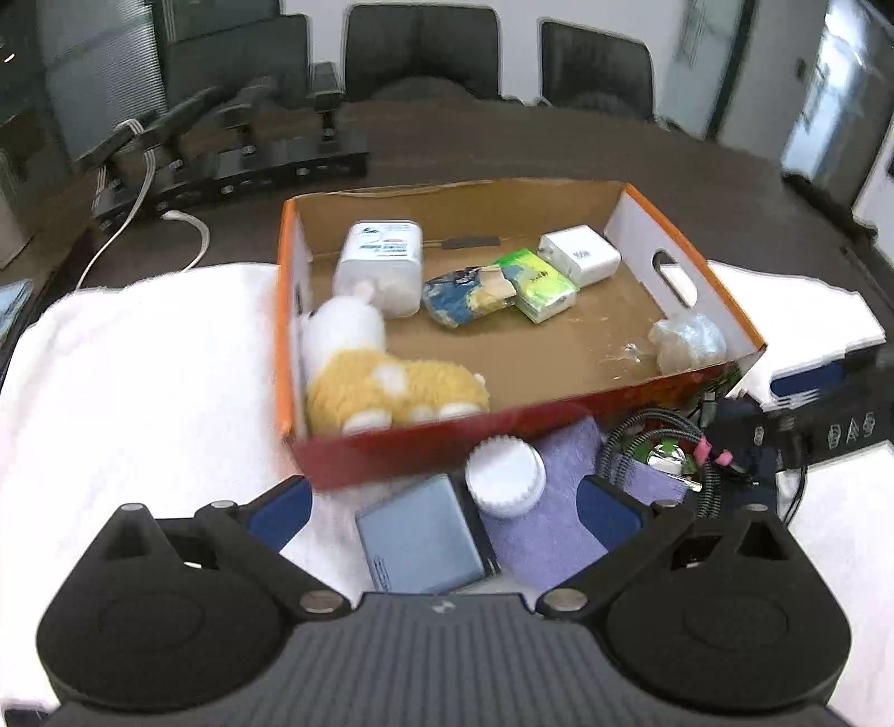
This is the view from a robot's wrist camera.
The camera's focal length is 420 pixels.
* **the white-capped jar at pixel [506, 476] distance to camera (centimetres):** 20
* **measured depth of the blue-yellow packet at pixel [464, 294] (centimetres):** 31
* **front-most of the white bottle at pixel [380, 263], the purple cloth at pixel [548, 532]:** purple cloth
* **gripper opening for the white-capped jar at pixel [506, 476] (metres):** 0.04
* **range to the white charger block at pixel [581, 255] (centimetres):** 34
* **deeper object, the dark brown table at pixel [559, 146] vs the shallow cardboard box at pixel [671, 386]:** dark brown table
